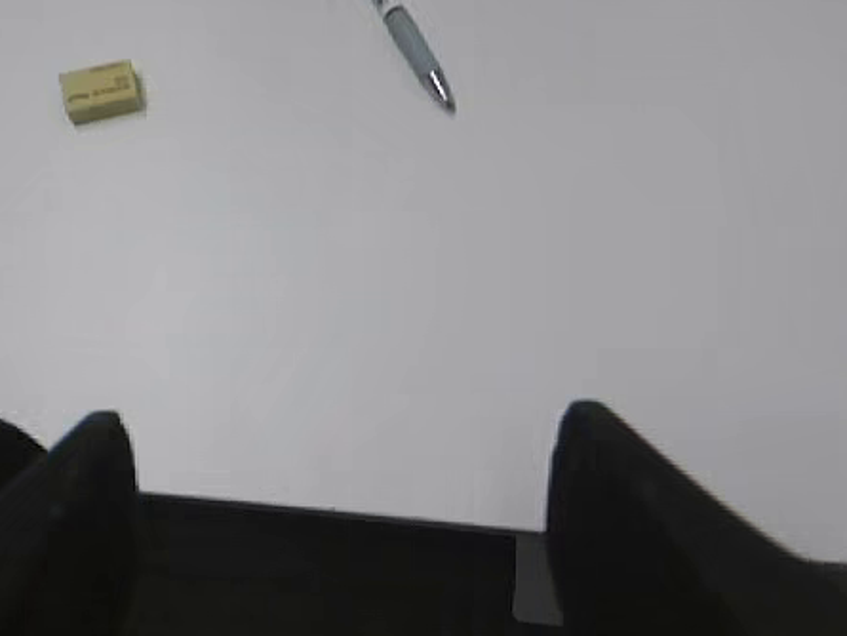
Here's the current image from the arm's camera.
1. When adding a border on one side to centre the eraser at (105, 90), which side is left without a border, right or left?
right
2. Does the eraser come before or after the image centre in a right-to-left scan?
after
